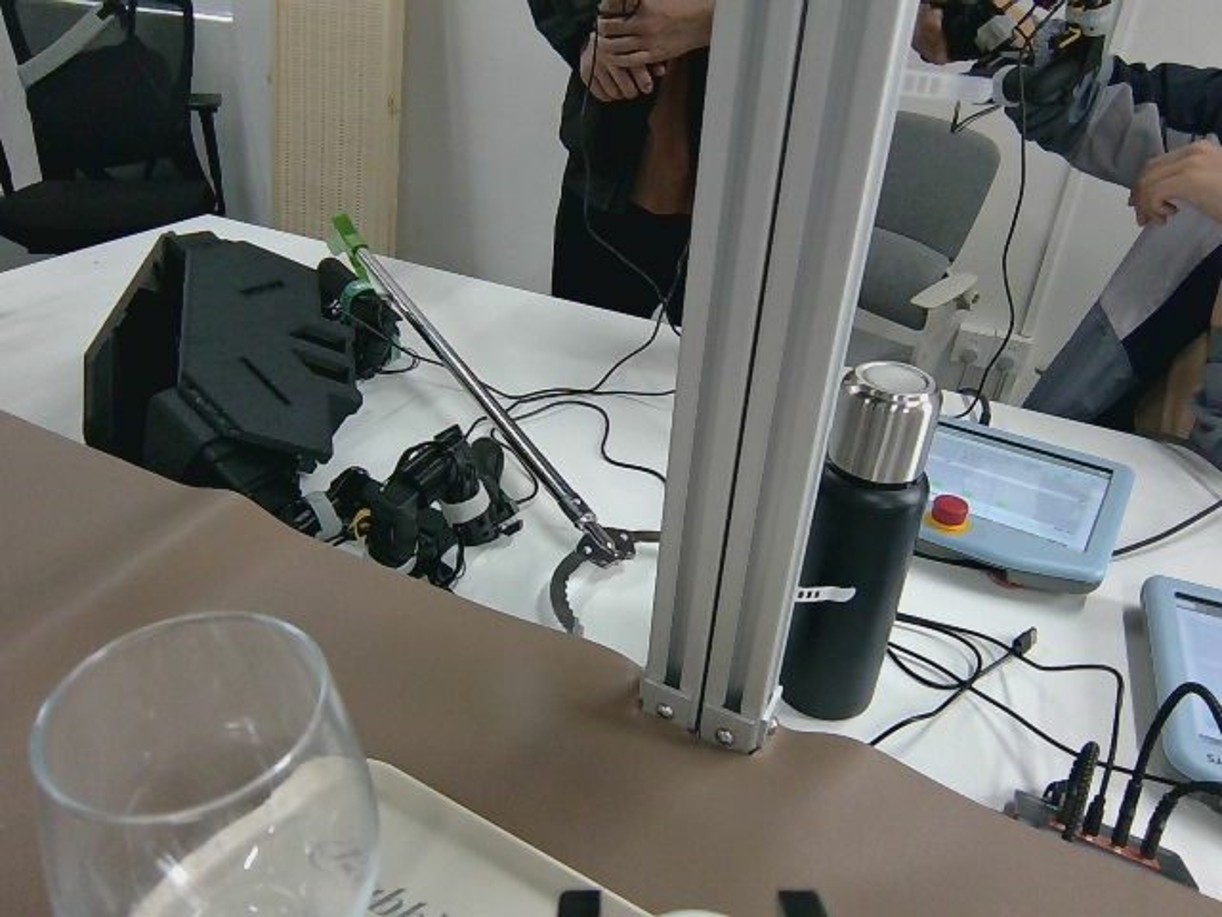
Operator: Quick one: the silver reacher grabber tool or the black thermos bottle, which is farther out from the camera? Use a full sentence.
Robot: Ranking the black thermos bottle and the silver reacher grabber tool by depth, the farther comes out as the silver reacher grabber tool.
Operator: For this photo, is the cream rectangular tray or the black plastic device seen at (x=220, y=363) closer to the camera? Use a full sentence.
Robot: Of the cream rectangular tray and the black plastic device seen at (x=220, y=363), the lower depth value goes to the cream rectangular tray.
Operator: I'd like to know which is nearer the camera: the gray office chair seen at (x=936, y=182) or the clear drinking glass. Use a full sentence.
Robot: In this photo, of the gray office chair seen at (x=936, y=182) and the clear drinking glass, the one closer to the camera is the clear drinking glass.
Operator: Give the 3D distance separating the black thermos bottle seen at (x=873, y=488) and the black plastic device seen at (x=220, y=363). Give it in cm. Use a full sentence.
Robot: The distance separating the black thermos bottle seen at (x=873, y=488) and the black plastic device seen at (x=220, y=363) is roughly 50.3 centimeters.
